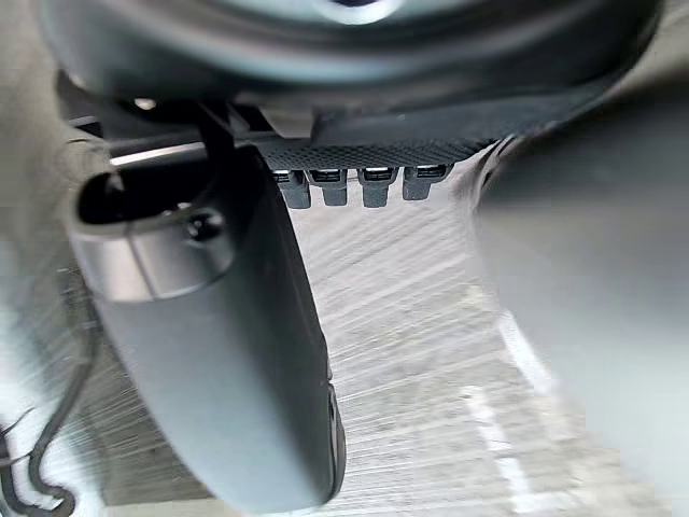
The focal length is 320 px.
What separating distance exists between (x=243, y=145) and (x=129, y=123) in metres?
0.021

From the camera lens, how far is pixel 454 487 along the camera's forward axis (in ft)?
2.600

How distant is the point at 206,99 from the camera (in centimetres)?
5.2

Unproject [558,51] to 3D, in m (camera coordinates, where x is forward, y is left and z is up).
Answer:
(0.049, -0.032, 0.032)

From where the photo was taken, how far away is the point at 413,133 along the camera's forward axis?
71 mm

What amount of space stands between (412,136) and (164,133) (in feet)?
0.163

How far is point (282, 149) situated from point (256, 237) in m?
0.037

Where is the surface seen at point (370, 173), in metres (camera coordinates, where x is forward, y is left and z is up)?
(0.123, -0.008, 0.034)

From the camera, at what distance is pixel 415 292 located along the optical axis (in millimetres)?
702

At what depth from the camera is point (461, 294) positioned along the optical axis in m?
0.663

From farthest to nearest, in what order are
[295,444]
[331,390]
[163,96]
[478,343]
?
[478,343] > [331,390] > [295,444] > [163,96]

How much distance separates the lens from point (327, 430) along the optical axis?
0.274 ft

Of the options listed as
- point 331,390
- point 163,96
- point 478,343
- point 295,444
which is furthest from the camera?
point 478,343

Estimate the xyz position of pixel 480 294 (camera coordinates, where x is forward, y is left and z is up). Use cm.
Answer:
(64.5, -25.8, -6.2)

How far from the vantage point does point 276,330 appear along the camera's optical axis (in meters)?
0.061

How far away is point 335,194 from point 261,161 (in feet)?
0.261

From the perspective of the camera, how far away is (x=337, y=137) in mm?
74

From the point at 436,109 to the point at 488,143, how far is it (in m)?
0.030

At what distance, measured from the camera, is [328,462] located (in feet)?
0.276

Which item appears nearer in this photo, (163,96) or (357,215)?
(163,96)

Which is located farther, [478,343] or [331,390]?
[478,343]

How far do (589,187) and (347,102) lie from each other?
17.9 centimetres

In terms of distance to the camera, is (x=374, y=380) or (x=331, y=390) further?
(x=374, y=380)
